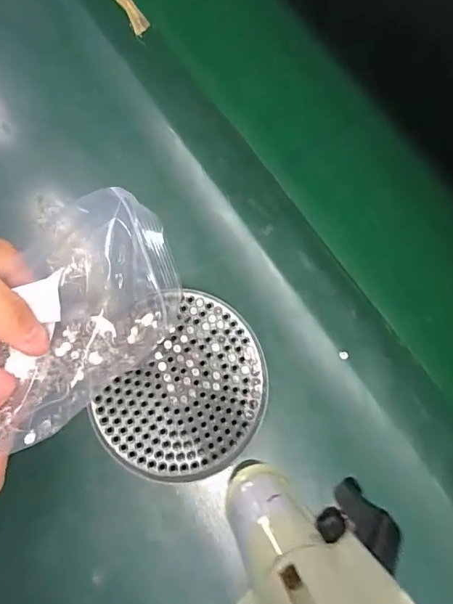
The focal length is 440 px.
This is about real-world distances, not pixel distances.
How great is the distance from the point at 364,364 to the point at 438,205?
0.187 m

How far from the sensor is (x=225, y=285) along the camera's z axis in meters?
0.326

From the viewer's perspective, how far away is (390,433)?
32.3 centimetres

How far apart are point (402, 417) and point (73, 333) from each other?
0.228m

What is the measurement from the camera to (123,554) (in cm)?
30.5

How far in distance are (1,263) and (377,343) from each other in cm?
26.0

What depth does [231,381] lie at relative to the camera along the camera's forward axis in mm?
309

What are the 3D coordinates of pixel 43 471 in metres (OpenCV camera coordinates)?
(-0.118, 0.102, 0.299)

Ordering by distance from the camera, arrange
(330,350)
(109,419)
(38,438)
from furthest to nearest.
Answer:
(330,350) → (109,419) → (38,438)

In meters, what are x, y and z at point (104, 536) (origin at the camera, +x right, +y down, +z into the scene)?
(-0.078, 0.138, 0.304)

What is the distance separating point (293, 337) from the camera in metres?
0.329

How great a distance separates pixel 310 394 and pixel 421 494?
0.084m

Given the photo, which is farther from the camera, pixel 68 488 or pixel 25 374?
pixel 68 488

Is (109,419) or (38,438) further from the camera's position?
(109,419)

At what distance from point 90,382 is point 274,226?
169 mm

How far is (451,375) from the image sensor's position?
0.360 meters

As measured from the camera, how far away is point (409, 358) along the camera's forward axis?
351mm

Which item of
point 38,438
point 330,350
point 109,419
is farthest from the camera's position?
point 330,350

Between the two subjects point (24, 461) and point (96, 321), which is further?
point (24, 461)

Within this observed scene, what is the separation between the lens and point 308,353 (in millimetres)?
328

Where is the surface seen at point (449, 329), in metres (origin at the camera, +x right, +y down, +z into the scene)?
(0.170, 0.014, 0.372)

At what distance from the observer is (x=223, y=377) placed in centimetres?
30.8
